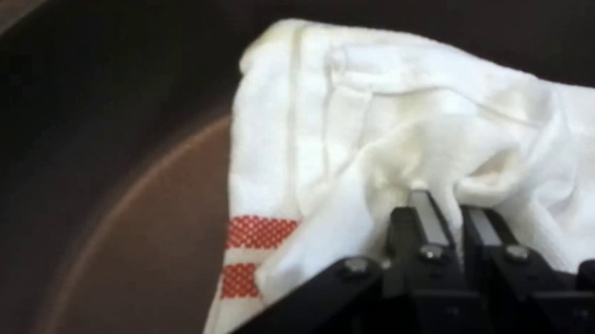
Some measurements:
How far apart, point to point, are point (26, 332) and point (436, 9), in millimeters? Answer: Approx. 166 mm
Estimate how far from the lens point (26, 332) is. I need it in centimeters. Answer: Approx. 17.8 cm
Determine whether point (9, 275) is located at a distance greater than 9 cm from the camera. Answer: Yes
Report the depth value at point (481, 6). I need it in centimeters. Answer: Approx. 15.8 cm
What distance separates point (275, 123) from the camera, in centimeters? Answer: Approx. 15.7 cm
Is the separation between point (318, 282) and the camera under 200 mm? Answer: Yes
